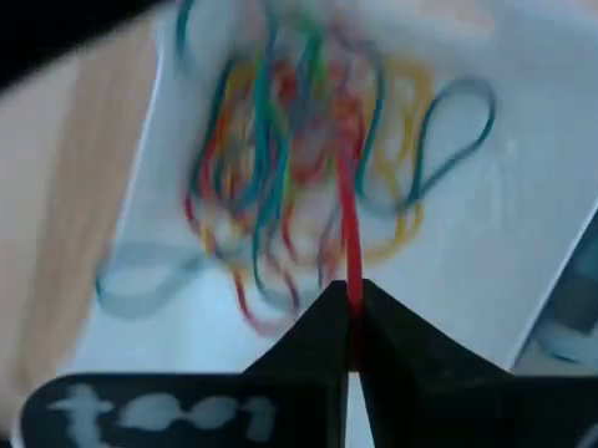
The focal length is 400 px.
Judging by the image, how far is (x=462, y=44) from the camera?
6.76 inches

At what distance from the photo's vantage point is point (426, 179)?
18.3 centimetres

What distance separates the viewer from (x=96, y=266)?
0.694ft

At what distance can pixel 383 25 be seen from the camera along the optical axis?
17.4 centimetres

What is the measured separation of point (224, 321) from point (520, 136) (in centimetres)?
16.6

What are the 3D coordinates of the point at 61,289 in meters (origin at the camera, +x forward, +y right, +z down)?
(0.216, -0.124, 0.034)

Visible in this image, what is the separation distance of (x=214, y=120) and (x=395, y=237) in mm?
101

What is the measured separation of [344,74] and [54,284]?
182 millimetres

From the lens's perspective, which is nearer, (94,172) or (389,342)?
(389,342)

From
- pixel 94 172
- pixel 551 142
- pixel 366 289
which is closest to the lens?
pixel 366 289

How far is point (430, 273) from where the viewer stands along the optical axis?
0.623 ft

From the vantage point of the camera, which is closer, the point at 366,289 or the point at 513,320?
the point at 366,289

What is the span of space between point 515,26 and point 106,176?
0.655ft

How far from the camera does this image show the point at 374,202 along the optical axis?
0.187m

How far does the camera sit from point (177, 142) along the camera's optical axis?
0.638 ft

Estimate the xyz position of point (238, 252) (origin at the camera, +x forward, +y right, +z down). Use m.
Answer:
(0.200, -0.029, 0.014)

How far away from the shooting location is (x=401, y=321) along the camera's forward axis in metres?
0.078
